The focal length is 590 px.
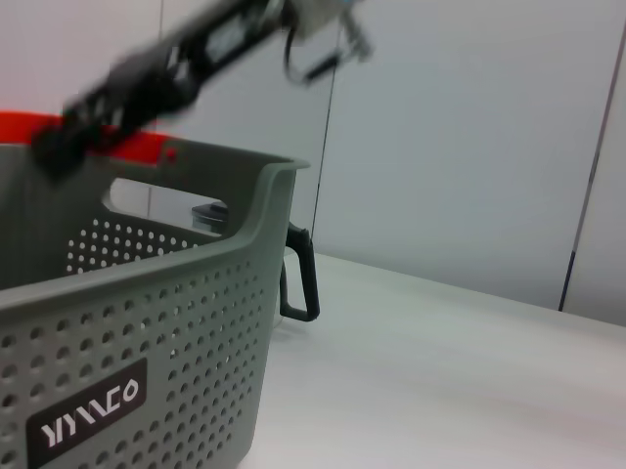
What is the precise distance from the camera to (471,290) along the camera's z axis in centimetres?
90.9

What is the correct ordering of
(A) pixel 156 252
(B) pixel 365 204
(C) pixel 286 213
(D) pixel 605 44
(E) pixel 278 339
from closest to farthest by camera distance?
(C) pixel 286 213
(A) pixel 156 252
(E) pixel 278 339
(D) pixel 605 44
(B) pixel 365 204

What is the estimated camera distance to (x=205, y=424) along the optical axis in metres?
0.307

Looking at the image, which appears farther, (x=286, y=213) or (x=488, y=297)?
(x=488, y=297)

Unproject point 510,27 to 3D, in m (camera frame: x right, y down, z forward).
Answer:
(0.284, -0.296, 0.841)

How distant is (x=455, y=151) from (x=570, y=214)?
0.183m

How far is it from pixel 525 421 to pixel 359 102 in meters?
0.579

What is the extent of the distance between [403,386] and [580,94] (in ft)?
1.740

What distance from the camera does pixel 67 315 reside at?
205 mm

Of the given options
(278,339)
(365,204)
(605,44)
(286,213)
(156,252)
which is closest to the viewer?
(286,213)

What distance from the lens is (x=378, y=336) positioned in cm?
62.8

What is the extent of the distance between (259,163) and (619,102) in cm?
62.7

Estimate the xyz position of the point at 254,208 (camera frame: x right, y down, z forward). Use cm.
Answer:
(-2.7, -1.5, 30.3)

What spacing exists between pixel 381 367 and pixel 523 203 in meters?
0.431

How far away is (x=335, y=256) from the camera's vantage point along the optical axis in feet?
3.216

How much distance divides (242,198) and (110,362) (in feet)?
0.610

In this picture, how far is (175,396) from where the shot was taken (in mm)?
275

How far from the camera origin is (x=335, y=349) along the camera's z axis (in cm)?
58.1

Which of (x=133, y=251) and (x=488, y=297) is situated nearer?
(x=133, y=251)

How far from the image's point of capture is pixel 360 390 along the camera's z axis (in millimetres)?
503

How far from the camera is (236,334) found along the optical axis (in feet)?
1.040

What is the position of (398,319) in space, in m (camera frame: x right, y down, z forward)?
(0.106, 0.094, 0.689)

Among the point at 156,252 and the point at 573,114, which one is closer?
the point at 156,252
